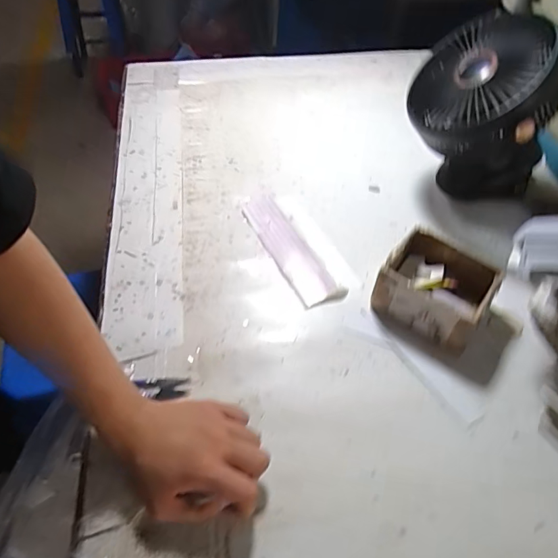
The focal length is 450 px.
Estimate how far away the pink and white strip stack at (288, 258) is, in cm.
63.8
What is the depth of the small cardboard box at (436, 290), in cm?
55.2
